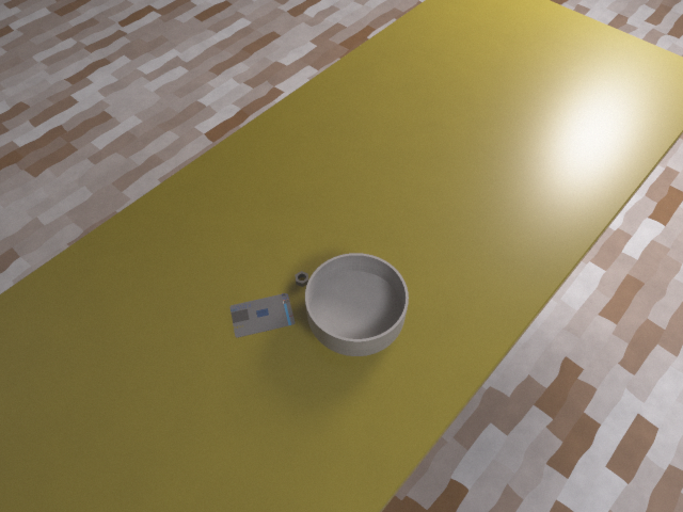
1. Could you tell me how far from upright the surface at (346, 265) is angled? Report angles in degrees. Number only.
1
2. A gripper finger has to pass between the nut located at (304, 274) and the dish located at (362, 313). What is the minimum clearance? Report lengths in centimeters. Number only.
1.4
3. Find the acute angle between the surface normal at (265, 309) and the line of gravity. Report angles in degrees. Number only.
0
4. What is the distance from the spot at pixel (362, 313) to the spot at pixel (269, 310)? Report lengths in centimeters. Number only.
13.4
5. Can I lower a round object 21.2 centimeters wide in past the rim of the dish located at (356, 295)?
no
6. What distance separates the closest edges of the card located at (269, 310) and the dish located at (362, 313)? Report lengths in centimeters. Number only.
1.9
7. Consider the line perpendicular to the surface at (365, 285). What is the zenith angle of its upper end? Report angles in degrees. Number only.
0
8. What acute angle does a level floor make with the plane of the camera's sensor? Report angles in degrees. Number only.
35
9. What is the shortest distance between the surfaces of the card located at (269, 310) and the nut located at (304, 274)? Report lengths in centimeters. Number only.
2.0
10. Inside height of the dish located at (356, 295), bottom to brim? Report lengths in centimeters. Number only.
4.0
